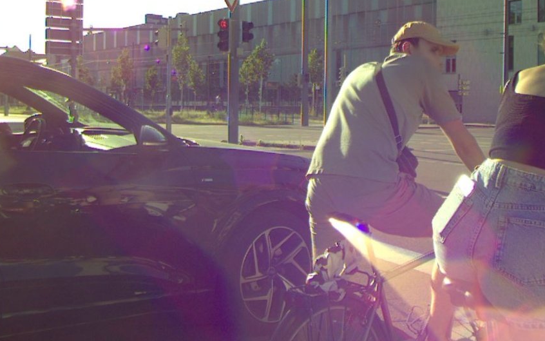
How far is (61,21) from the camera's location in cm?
3124

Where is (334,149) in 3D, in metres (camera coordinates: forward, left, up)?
(2.57, -0.24, 0.08)

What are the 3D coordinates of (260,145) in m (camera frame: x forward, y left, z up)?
(4.73, 0.10, 0.18)

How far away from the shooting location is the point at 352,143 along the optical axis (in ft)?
8.25

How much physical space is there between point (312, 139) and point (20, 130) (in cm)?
282

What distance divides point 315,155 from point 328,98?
0.24m

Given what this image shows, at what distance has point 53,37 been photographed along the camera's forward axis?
31145mm

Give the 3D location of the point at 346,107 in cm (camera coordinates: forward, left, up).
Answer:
(259, -29, 25)

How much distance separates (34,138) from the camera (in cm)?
456

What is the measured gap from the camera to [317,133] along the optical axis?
8.60ft

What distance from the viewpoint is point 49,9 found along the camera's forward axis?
101 feet

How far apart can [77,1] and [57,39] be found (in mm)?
2238

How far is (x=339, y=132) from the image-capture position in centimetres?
256

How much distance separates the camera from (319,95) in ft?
8.82

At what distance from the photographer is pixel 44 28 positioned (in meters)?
30.8

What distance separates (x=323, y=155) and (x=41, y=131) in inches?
114
